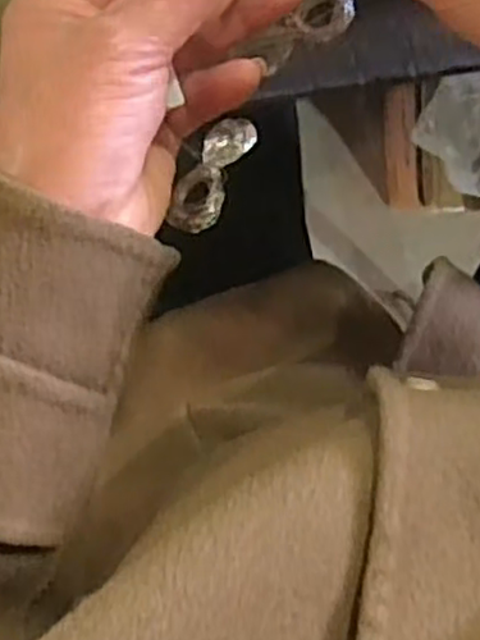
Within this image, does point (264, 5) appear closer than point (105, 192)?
No

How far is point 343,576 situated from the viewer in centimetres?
22.8

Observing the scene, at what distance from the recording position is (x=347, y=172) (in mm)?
1037

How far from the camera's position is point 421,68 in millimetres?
336

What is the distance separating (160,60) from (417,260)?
2.669 feet

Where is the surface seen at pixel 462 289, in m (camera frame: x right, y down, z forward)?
(0.113, -0.016, 0.428)

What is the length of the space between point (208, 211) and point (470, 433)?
130 mm

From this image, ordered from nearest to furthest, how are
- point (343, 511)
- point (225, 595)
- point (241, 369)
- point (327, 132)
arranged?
point (225, 595), point (343, 511), point (241, 369), point (327, 132)

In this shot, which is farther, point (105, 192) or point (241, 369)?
point (241, 369)

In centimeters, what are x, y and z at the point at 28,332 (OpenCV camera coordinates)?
(-6.3, 0.3, 25.3)

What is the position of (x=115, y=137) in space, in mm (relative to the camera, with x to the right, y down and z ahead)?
(-37, -54, 248)

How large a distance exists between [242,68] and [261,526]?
14.1 centimetres

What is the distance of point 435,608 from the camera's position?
0.228m

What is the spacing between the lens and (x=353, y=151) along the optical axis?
1.028 metres

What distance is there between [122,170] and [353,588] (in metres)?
0.136

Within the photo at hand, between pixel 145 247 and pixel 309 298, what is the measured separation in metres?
0.194

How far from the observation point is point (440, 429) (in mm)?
248

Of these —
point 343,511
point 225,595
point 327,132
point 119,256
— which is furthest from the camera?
point 327,132

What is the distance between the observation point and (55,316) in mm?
256

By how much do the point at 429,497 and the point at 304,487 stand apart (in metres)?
0.036

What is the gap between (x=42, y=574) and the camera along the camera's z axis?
11.05 inches

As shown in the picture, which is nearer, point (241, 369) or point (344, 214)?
point (241, 369)

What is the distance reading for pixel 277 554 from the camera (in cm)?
21.9
